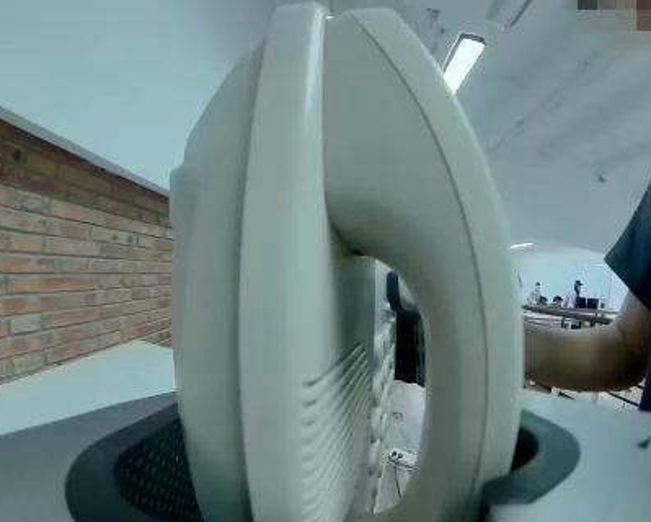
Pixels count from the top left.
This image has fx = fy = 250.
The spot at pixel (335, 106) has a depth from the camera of 7 centimetres.
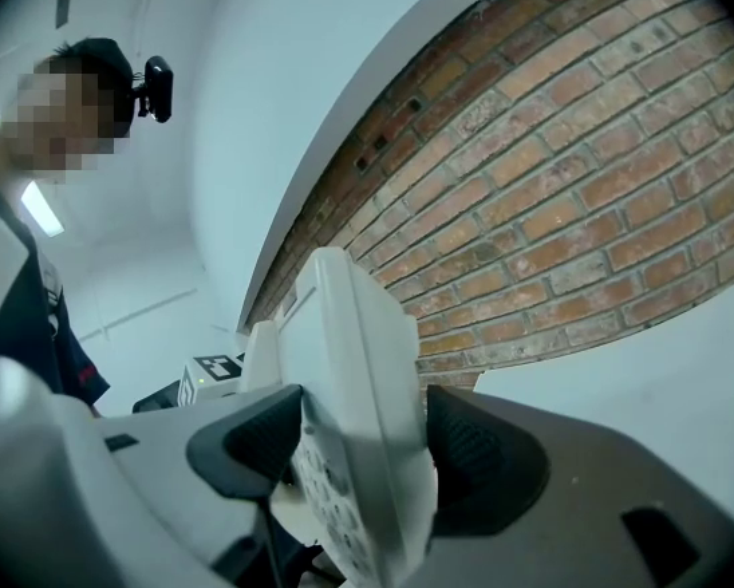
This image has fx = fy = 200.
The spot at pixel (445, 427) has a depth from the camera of 7 centimetres.
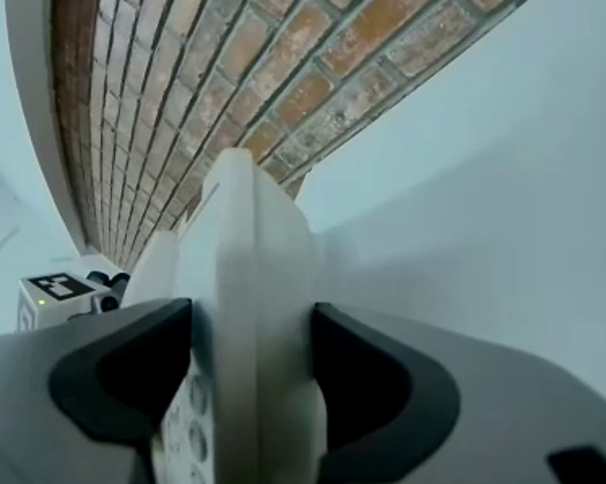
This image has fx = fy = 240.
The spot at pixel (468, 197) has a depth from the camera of 18 centimetres.
